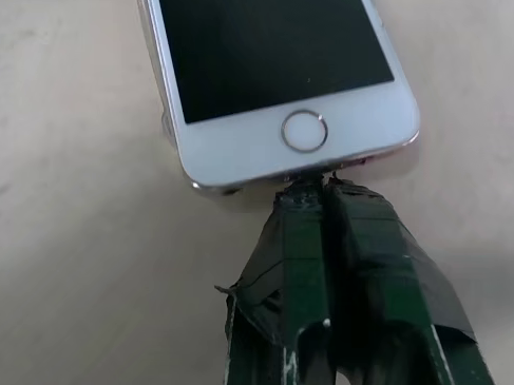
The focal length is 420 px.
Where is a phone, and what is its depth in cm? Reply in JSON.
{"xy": [280, 77], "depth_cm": 9.9}
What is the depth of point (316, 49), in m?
0.103
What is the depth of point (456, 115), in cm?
11.3
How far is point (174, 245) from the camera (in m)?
0.097
